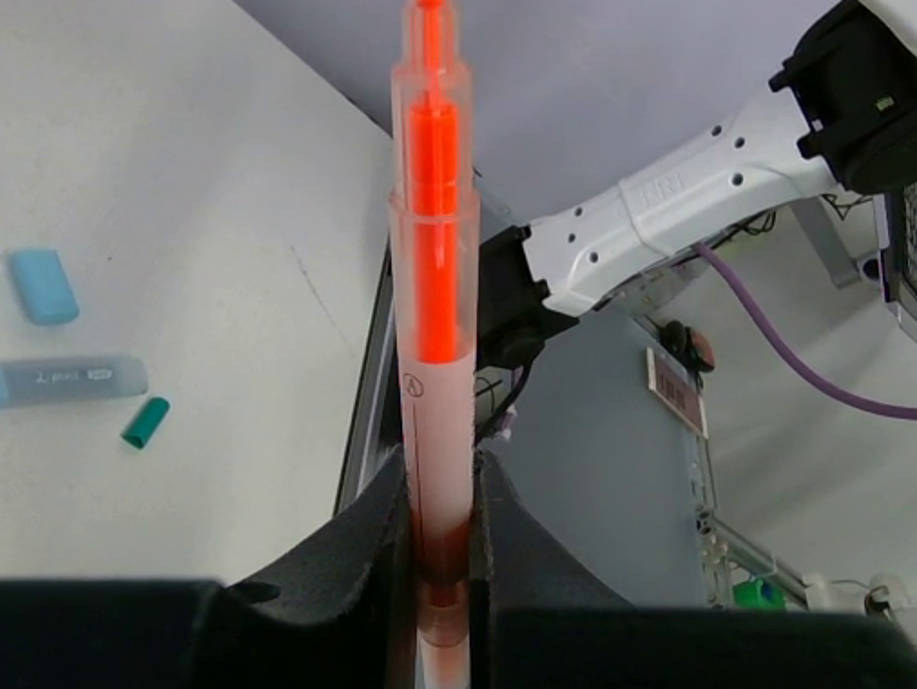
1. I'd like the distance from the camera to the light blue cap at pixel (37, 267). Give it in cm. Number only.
38.4
